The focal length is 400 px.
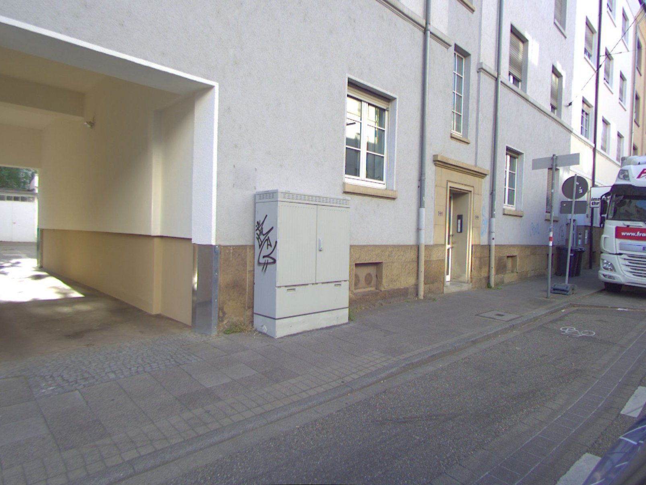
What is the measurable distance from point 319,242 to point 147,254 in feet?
9.62

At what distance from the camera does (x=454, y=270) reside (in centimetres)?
1040

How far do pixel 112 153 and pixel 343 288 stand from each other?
16.6ft

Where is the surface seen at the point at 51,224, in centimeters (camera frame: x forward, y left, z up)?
(1117, 772, 50)

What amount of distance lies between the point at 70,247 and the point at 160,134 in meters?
5.72

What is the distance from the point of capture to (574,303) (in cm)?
901

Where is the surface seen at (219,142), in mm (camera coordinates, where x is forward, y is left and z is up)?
(5048, 1322, 1224)

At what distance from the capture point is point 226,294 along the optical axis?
204 inches

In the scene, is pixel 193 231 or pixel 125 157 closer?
pixel 193 231

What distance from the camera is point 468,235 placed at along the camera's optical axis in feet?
33.3

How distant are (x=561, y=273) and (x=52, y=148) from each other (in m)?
17.1

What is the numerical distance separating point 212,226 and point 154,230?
1.59m

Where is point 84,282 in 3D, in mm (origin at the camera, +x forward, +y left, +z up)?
(9003, 5434, -877)

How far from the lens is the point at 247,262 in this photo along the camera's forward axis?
17.6 ft

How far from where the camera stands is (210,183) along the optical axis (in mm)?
5065

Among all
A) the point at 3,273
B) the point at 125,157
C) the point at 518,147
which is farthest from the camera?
the point at 518,147

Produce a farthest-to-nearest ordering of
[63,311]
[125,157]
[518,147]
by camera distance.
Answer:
[518,147] → [125,157] → [63,311]

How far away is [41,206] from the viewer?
12191 mm

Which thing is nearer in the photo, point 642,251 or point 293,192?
point 293,192

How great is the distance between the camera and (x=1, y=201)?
23253 millimetres

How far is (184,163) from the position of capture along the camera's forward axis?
18.3 feet

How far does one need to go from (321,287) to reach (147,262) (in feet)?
9.59
